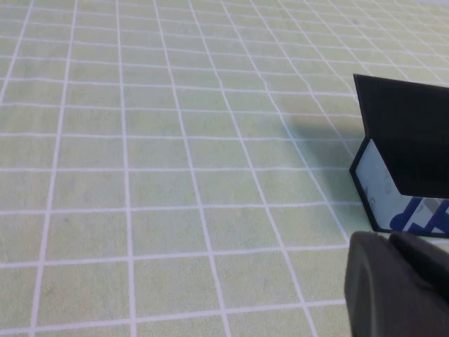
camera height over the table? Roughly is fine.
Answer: ~21 centimeters.
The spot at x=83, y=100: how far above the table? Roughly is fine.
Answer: ~0 centimeters.
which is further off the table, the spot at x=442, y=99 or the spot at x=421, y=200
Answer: The spot at x=442, y=99.
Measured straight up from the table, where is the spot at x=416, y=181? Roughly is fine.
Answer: ~4 centimeters.
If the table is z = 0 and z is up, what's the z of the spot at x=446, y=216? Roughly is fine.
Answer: ~2 centimeters.
